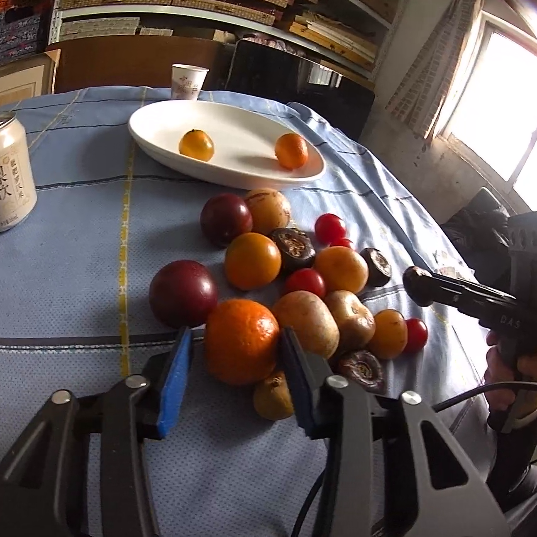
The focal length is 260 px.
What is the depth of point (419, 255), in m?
0.28
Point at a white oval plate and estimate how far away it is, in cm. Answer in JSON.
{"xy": [244, 137], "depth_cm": 35.8}
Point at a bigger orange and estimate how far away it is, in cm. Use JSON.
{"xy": [242, 330], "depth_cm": 11.2}
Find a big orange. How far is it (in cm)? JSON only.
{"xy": [251, 257], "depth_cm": 16.1}
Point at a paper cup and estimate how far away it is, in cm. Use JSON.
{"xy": [187, 76], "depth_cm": 37.4}
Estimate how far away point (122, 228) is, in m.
0.18
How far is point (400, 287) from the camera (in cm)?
23.5
